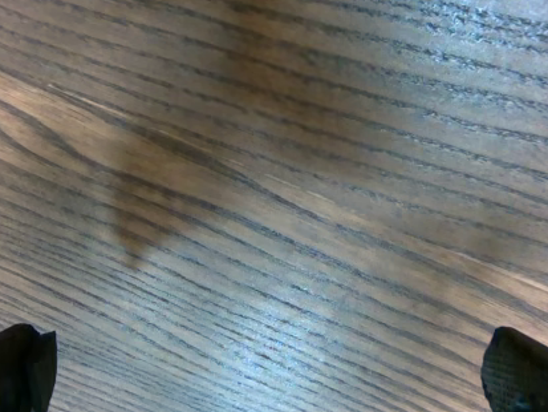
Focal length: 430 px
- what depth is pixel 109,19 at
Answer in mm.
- 97 millimetres.
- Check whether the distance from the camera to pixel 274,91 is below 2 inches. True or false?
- False
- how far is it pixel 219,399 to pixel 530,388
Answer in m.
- It comes to 0.087 metres.
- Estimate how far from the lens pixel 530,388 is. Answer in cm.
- The depth is 8.1 centimetres.
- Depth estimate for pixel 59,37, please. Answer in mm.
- It's roughly 99 millimetres from the lens.
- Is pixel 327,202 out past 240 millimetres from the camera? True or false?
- False
